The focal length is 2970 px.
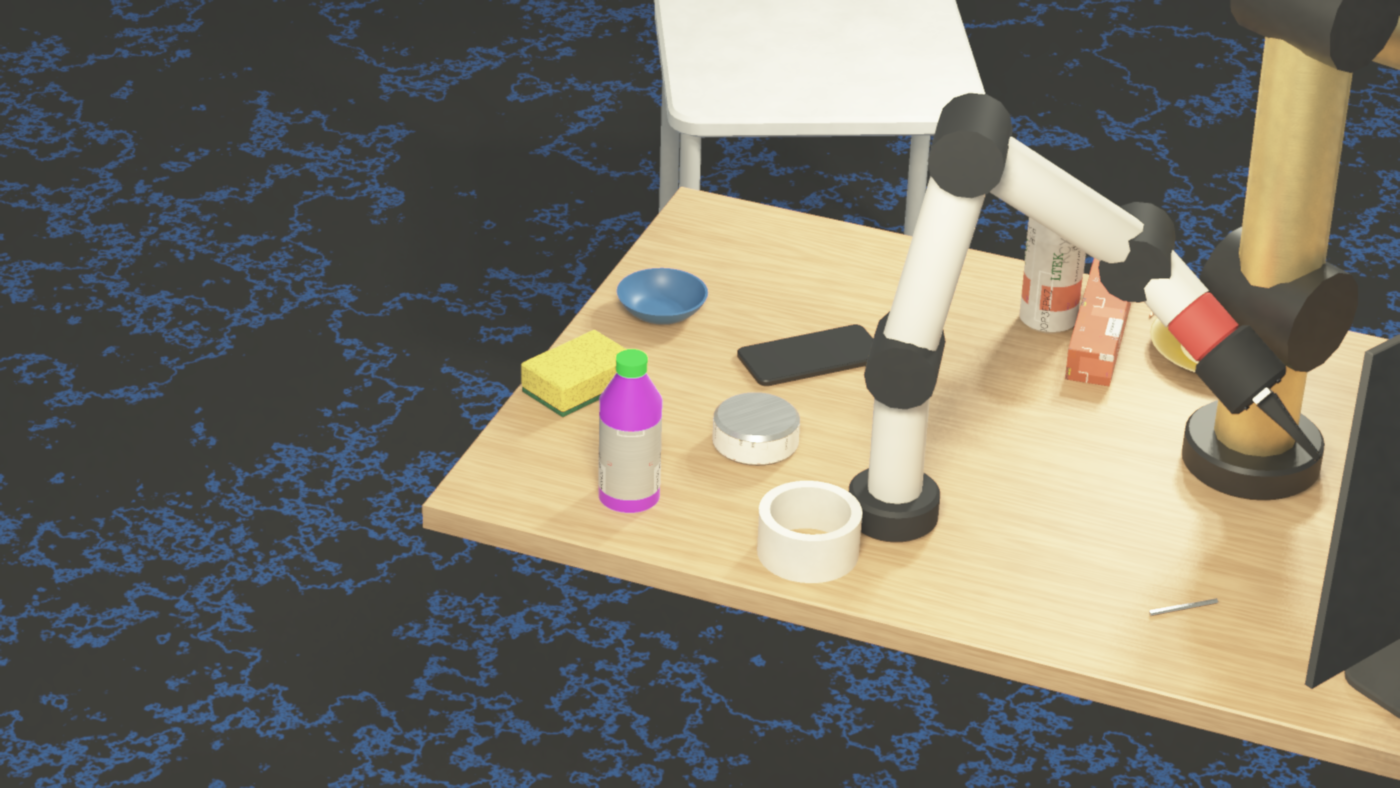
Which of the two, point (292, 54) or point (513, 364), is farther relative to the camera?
point (292, 54)

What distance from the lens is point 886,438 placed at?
2.746 meters

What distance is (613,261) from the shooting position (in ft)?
15.002

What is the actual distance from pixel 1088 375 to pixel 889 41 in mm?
1284

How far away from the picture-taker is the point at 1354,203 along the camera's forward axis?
15.720 ft

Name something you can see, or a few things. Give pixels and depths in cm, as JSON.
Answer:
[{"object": "bowl", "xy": [662, 295], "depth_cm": 313.7}]

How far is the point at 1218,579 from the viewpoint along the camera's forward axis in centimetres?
275.5

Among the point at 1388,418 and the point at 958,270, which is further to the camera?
the point at 958,270

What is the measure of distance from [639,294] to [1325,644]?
967 mm

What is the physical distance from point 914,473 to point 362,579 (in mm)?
1294

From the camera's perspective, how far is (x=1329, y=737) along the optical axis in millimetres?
2572

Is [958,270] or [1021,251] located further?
[1021,251]

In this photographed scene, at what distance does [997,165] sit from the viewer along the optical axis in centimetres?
255.6

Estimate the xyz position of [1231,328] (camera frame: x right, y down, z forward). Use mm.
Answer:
(484, -60, 2702)

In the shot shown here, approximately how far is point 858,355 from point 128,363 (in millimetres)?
1595

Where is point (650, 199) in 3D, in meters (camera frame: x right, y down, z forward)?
(-0.079, -0.311, 4.736)

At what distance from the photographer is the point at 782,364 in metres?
3.026

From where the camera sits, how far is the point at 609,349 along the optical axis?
2990 millimetres
